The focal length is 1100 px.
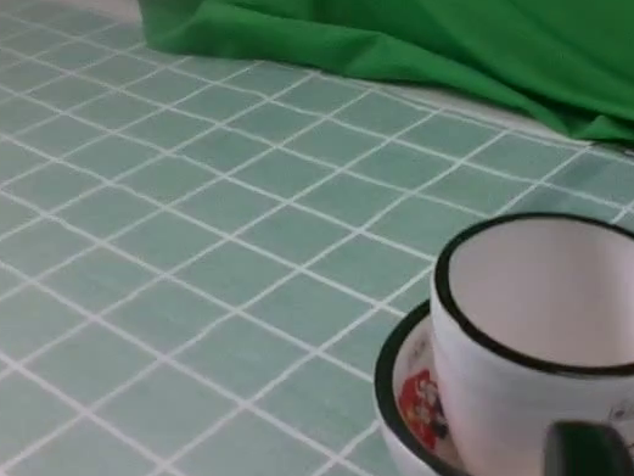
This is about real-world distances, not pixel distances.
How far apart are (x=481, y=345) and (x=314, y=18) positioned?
413 millimetres

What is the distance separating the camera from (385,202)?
1.739 feet

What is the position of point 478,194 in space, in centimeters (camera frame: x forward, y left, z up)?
(52.6, -7.8, 2.1)

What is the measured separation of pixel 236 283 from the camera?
1.604 feet

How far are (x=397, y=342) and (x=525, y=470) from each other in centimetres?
6.5

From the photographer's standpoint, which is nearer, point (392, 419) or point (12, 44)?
point (392, 419)

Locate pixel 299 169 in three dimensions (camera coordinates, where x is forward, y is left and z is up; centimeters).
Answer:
(56.6, 0.9, 3.5)

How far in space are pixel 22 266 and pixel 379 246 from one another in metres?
0.165

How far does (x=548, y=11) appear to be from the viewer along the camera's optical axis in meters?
0.561

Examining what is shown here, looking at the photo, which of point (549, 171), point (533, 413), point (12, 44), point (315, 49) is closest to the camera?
point (533, 413)

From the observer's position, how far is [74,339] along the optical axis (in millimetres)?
468

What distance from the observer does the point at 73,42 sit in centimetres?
75.3

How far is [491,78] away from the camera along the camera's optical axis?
1.968ft

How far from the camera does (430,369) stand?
35.2 cm

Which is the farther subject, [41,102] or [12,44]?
[12,44]

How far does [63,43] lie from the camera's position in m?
0.755

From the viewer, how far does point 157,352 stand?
45.5 cm

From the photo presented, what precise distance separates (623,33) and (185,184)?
0.233 metres

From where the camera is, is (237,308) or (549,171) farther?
(549,171)

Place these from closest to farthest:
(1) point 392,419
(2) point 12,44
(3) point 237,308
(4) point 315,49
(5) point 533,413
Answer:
(5) point 533,413
(1) point 392,419
(3) point 237,308
(4) point 315,49
(2) point 12,44

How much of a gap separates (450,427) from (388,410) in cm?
1.9

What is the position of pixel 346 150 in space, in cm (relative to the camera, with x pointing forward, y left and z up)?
(57.8, -1.5, 4.6)

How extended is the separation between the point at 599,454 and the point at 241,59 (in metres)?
0.613
